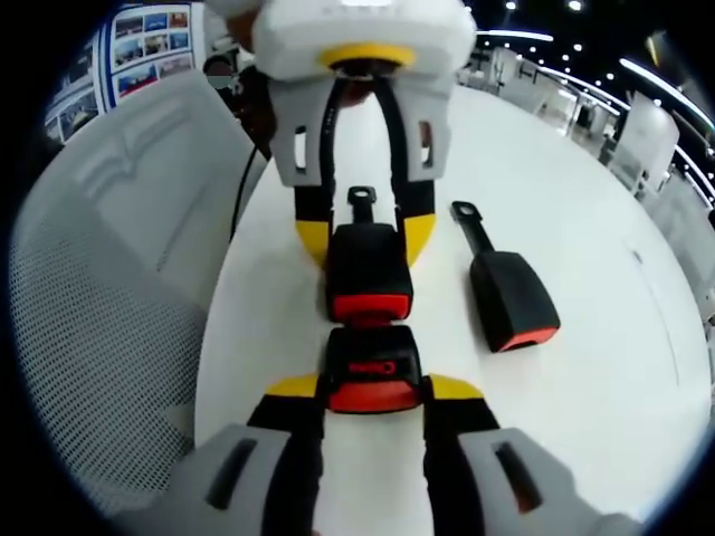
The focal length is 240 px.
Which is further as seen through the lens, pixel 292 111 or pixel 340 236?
pixel 340 236

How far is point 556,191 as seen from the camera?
281 mm

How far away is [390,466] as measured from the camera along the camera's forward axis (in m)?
0.10

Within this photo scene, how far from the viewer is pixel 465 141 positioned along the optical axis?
35.9cm

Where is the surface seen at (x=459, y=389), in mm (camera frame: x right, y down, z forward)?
(40, 49, 86)

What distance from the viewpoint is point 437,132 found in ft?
0.34

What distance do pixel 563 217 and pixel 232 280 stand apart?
1.308 ft

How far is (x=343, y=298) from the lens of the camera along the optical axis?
128 mm

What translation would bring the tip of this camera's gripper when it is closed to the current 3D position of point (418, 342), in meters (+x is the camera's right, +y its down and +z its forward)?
(0.030, -0.019, 0.016)

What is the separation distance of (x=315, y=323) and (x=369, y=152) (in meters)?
0.26

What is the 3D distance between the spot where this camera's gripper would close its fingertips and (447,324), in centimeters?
6.3

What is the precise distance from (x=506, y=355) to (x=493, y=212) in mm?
160

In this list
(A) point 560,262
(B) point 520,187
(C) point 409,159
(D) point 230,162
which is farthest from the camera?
(B) point 520,187

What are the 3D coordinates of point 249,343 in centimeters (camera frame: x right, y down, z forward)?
(-7.6, 4.6, 13.9)

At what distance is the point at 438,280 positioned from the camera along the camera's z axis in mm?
170

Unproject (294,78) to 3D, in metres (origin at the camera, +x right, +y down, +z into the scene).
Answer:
(-0.033, -0.092, 0.079)

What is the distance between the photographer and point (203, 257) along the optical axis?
0.628 feet

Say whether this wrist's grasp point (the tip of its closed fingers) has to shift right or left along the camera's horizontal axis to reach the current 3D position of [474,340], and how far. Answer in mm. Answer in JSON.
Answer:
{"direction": "right", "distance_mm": 69}

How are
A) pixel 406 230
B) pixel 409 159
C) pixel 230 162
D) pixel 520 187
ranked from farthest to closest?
pixel 520 187 > pixel 230 162 > pixel 406 230 > pixel 409 159

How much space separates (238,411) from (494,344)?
16.4cm

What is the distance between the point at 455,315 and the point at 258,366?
13.4 centimetres

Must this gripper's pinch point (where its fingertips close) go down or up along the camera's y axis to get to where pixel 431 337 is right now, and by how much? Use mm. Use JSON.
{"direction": "up", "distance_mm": 21}

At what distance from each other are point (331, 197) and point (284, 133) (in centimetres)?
4.6

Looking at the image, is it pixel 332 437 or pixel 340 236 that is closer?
pixel 332 437

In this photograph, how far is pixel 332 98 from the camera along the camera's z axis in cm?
9.4

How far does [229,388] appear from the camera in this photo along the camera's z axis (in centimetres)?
11.9

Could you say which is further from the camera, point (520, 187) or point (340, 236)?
point (520, 187)
